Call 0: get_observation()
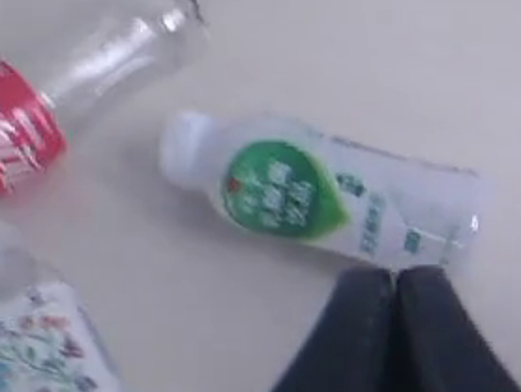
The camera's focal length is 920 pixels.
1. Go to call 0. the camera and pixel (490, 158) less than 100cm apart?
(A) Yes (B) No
A
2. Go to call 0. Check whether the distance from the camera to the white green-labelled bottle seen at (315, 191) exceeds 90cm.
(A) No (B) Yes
A
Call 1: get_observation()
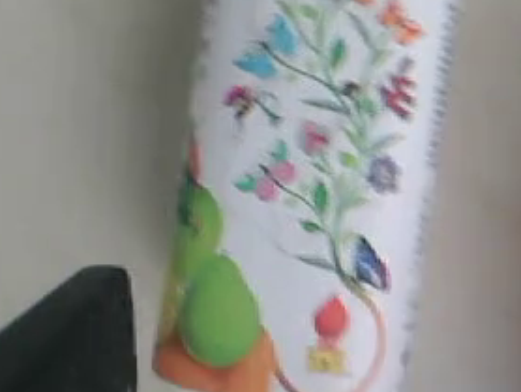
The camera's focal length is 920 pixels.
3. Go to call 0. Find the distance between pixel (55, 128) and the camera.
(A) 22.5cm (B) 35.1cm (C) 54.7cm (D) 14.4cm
C
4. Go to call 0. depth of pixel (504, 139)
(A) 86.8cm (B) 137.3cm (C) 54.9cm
C
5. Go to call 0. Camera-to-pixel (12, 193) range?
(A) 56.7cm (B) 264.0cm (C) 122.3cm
A
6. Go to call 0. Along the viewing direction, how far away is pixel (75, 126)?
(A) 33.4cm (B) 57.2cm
B
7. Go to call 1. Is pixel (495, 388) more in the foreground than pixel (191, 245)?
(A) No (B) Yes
A
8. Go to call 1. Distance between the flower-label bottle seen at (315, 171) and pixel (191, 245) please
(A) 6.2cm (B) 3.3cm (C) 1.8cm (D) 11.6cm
B
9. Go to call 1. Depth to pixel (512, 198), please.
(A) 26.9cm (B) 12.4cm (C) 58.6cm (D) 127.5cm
A
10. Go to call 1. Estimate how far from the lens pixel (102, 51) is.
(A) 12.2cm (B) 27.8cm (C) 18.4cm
B
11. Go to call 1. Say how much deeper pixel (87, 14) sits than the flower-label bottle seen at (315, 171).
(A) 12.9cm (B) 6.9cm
B
